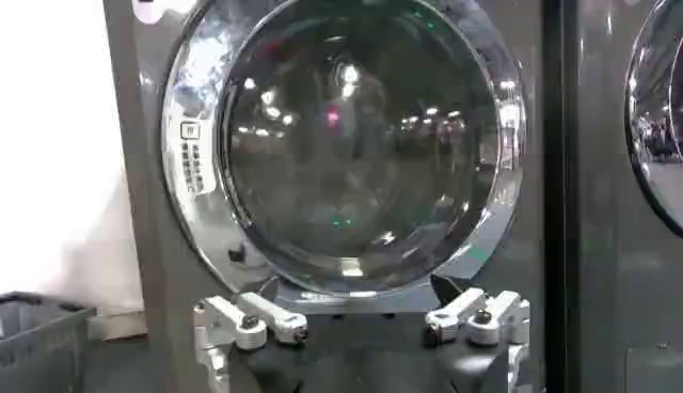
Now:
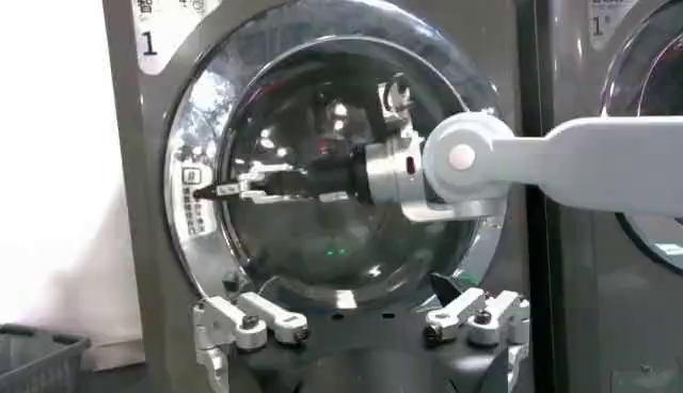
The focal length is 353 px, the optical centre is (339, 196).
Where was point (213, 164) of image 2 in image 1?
[213, 120]
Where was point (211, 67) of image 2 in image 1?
[211, 15]
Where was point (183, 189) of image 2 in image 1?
[181, 145]
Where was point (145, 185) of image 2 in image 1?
[142, 141]
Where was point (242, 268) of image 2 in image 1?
[242, 231]
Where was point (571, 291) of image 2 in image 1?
[588, 268]
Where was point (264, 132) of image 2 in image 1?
[267, 90]
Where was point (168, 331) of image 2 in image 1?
[165, 293]
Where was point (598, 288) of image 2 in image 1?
[616, 266]
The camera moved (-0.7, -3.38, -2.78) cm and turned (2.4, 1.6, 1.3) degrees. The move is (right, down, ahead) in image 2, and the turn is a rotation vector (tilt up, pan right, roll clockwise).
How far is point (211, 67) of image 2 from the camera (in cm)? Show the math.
Same point in image 1: (211, 15)
Lens distortion: small
Corrected for the turn = (211, 15) rotated by (-2.4, -1.6, -1.3) degrees = (199, 34)
Shift in y = 34 - 67 = -33 px
Pixels from centre = 34 - 196 = -162 px
Depth = (focal length * move down - pixels from centre * move ahead) / shift = (353 * (-3.38) - (-162) * (-2.78)) / (-33) = (-1193.14 - 450.36) / (-33) = -1643.5 / (-33) = 49.8 cm
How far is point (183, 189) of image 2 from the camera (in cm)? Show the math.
Same point in image 1: (181, 145)
Lens distortion: small
Corrected for the turn = (181, 145) rotated by (-2.4, -1.6, -1.3) degrees = (169, 163)
Shift in y = 163 - 189 = -26 px
Pixels from centre = 163 - 196 = -33 px
Depth = (focal length * move down - pixels from centre * move ahead) / shift = (353 * (-3.38) - (-33) * (-2.78)) / (-26) = (-1193.14 - 91.74) / (-26) = -1284.88 / (-26) = 49.4 cm
